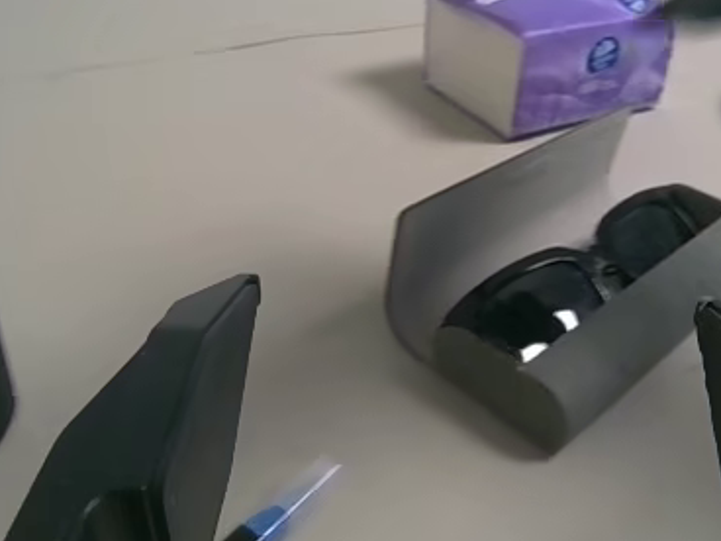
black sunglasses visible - true
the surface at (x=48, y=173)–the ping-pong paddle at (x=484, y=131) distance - not in the image
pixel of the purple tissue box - (x=549, y=55)
